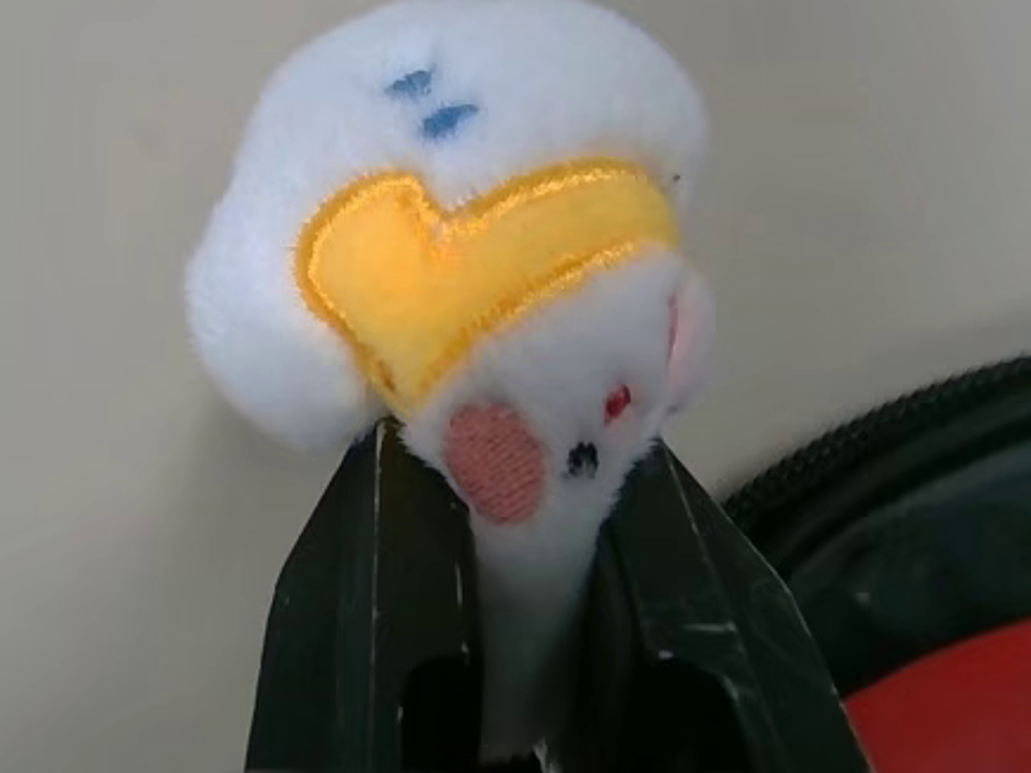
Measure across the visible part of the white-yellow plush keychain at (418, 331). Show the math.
Physical size ≈ 4.4 cm
Opposite edges: (200, 244), (660, 429)
Size in the image = √((660 - 200)² + (429 - 244)²) = 496 px
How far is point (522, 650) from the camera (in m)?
0.071
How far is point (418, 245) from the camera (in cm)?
7.4
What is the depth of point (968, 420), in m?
0.108
